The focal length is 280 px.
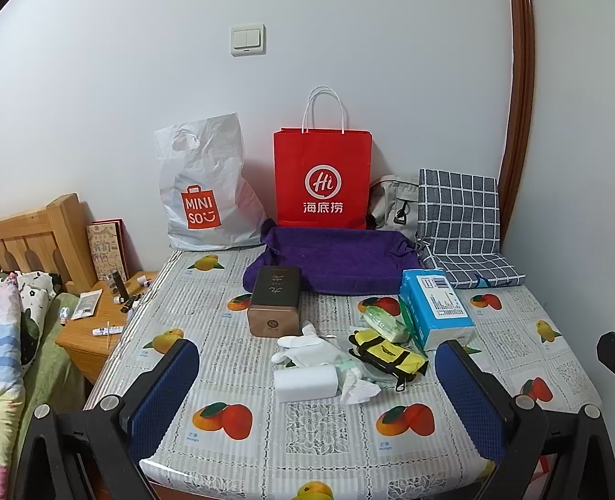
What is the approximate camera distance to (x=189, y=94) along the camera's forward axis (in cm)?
63.9

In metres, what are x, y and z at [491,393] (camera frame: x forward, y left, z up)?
(0.066, -0.057, -0.044)

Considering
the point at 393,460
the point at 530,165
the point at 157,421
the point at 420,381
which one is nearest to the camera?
the point at 157,421

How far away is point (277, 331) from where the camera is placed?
0.443m

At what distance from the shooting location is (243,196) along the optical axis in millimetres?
623

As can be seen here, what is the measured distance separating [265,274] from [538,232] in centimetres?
77.1

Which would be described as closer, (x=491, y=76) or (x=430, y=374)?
(x=430, y=374)

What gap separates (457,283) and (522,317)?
0.176 meters

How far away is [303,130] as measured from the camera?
2.182ft

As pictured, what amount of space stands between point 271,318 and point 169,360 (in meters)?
0.351

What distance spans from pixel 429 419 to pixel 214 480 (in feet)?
0.958

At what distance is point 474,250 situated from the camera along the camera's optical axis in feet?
2.167

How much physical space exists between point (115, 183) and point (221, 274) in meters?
0.536

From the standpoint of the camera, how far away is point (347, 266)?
0.628 m

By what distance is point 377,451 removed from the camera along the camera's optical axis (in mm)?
278

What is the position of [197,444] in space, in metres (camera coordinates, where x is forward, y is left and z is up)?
(0.278, 0.144, -0.245)

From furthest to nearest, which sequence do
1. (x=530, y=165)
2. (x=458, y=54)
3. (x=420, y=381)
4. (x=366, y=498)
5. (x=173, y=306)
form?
1. (x=530, y=165)
2. (x=458, y=54)
3. (x=173, y=306)
4. (x=420, y=381)
5. (x=366, y=498)

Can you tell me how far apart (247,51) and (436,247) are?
69.6 cm

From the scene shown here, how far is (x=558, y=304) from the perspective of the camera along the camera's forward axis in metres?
0.534

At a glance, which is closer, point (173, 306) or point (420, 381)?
point (420, 381)

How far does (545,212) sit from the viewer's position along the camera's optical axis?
59.4 centimetres

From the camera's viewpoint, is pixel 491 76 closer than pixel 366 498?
No

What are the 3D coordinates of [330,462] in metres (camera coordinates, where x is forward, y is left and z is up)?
(0.268, -0.025, -0.253)
